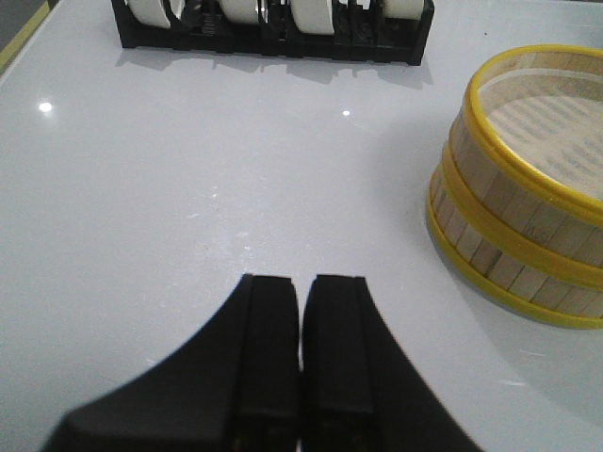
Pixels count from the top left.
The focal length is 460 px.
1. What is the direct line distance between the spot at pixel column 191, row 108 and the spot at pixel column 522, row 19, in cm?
55.1
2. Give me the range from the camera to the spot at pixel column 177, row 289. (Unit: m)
0.378
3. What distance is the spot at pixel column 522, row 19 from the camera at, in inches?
29.2
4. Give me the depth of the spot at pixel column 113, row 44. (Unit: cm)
62.2
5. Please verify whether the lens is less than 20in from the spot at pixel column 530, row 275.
Yes.
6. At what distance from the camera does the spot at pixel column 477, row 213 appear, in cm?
36.1
